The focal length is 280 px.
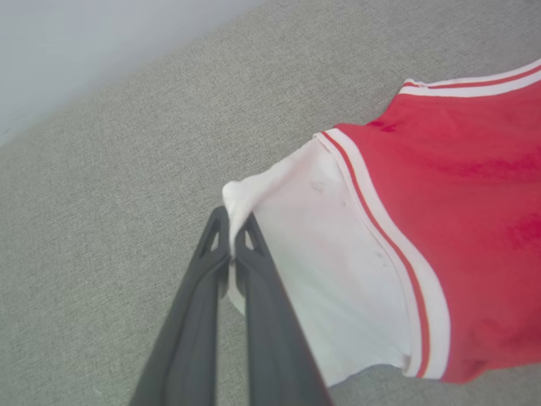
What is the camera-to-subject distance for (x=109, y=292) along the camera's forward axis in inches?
7.60

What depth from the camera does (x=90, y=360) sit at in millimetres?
179

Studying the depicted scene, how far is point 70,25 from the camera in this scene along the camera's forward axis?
32.3cm

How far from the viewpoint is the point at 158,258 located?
19.6 cm

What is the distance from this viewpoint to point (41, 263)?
0.209 m

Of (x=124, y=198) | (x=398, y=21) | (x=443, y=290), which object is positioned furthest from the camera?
(x=398, y=21)

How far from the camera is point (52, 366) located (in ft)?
0.597

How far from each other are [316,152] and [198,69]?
169mm

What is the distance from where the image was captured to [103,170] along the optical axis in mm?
232

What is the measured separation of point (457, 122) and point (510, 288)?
106 mm

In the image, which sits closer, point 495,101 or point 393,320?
point 393,320

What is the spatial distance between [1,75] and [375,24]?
477mm

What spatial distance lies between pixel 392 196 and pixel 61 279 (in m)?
0.246

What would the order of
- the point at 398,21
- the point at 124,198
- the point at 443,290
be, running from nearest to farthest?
1. the point at 443,290
2. the point at 124,198
3. the point at 398,21

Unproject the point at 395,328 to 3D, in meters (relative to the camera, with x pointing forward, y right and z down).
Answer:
(0.147, 0.063, 0.064)

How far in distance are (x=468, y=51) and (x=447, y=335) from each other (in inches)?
8.55

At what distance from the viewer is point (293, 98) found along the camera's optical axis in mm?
230

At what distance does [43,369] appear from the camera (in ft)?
0.598

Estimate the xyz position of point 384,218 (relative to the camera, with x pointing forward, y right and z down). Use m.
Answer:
(0.162, 0.063, 0.009)

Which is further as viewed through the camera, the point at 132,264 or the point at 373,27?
the point at 373,27

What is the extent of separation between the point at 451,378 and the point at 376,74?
21.2 centimetres

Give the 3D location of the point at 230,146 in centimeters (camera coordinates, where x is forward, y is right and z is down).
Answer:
(22.1, -3.3, -4.6)

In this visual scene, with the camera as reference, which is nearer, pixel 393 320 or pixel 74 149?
pixel 393 320
